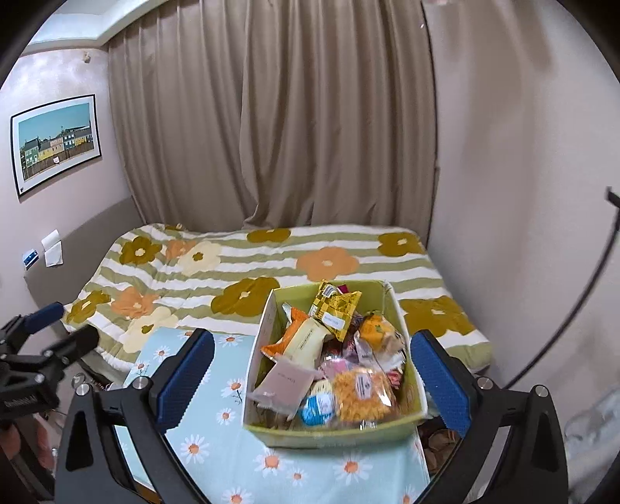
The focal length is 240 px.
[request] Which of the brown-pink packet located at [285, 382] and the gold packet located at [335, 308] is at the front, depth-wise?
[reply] The brown-pink packet
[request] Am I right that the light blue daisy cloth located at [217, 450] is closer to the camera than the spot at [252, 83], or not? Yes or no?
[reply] Yes
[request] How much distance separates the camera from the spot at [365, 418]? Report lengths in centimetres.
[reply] 26.1 centimetres
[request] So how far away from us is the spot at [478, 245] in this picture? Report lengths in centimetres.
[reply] 84.0 centimetres
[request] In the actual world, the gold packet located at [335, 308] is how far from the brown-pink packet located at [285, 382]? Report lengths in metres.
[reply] 0.151 metres
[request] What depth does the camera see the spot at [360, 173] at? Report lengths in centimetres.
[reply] 135.7 centimetres
